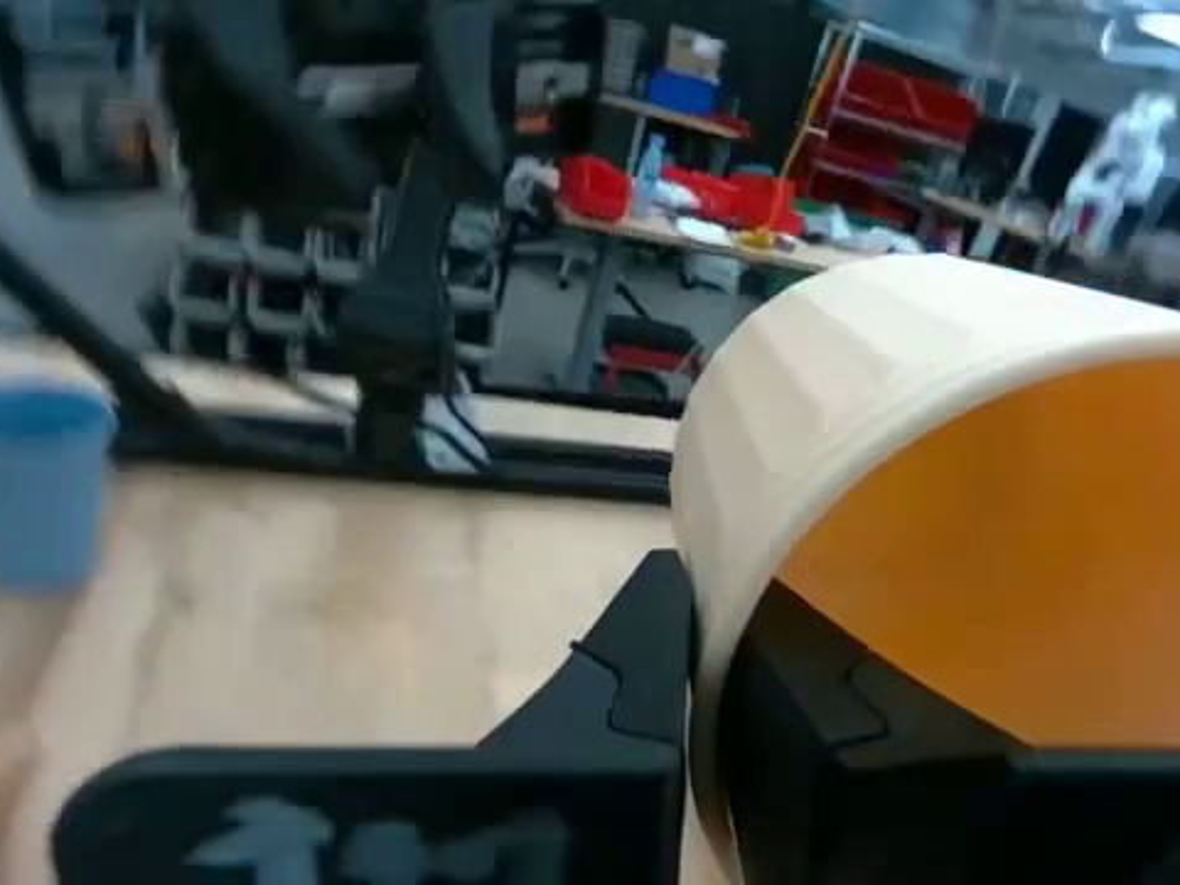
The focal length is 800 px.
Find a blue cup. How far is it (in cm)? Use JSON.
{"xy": [18, 463], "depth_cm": 40.3}
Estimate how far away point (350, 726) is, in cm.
43.1
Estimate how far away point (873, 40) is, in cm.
390.6
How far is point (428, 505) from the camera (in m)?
0.638
